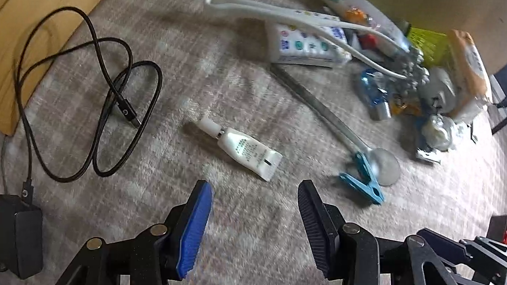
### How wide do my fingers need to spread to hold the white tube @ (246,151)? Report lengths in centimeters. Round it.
2 cm

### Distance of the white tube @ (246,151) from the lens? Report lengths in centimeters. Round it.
18 cm

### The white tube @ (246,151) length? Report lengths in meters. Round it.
0.07 m

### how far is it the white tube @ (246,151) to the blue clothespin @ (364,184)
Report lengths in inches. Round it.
5 in

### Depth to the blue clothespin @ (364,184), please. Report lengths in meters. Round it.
0.19 m

